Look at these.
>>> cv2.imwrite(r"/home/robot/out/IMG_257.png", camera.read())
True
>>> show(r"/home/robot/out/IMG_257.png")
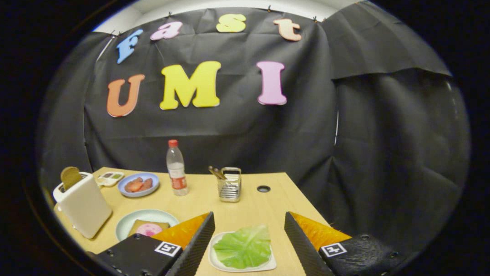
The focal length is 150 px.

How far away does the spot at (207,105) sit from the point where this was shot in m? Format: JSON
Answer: {"result_m": 0.809}
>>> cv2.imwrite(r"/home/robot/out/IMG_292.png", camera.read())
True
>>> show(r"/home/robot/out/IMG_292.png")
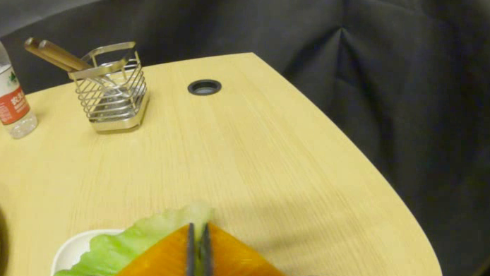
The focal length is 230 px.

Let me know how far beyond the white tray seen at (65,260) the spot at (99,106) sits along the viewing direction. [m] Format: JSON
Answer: {"result_m": 0.157}
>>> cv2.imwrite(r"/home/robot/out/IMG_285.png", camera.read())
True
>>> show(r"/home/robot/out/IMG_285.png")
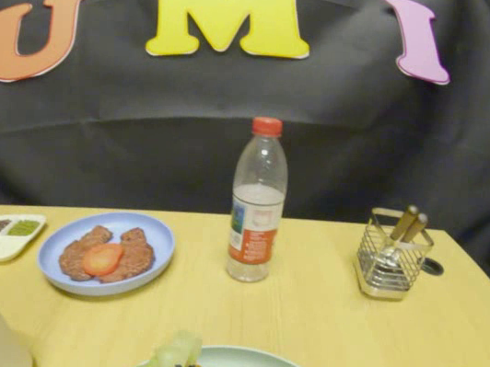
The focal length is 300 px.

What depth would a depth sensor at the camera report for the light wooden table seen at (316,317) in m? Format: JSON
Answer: {"result_m": 0.327}
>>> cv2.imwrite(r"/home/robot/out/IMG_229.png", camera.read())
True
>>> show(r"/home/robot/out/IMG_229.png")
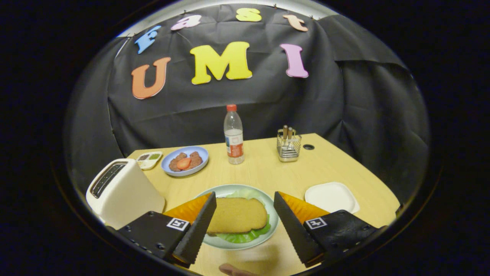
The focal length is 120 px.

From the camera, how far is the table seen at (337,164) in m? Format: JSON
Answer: {"result_m": 0.384}
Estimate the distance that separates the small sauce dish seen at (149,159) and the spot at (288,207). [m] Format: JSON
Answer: {"result_m": 0.620}
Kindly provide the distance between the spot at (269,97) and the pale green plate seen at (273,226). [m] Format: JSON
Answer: {"result_m": 0.740}
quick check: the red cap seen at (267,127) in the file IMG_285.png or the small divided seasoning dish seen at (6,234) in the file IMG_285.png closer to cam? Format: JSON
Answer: {"result": "red cap"}
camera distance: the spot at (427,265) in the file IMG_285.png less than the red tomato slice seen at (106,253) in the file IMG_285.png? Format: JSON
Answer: {"result": false}
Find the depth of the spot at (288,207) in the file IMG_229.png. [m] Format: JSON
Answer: {"result_m": 0.100}
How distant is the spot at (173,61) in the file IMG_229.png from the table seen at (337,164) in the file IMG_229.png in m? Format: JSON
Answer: {"result_m": 1.089}
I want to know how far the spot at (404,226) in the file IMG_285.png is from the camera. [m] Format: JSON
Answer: {"result_m": 0.308}
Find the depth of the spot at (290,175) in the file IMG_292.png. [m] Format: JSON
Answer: {"result_m": 0.245}
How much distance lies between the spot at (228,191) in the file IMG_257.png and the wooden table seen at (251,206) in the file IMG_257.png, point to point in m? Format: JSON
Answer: {"result_m": 0.105}
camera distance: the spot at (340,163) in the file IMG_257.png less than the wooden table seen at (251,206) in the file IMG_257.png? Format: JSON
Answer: {"result": false}
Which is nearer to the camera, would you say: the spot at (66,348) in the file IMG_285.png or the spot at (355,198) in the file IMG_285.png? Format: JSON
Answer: {"result": "spot at (66,348) in the file IMG_285.png"}
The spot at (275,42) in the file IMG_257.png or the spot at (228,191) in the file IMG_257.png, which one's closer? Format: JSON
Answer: {"result": "spot at (228,191) in the file IMG_257.png"}
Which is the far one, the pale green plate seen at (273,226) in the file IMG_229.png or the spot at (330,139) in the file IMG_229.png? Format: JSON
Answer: {"result": "spot at (330,139) in the file IMG_229.png"}
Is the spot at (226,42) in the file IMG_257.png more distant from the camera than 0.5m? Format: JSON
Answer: {"result": true}
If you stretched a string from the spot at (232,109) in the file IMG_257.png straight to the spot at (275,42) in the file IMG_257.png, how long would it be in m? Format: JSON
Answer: {"result_m": 0.611}
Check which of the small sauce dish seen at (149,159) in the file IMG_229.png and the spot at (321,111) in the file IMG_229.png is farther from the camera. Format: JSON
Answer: {"result": "spot at (321,111) in the file IMG_229.png"}
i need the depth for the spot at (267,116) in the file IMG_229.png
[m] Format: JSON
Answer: {"result_m": 0.769}
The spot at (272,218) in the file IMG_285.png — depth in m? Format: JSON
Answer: {"result_m": 0.366}
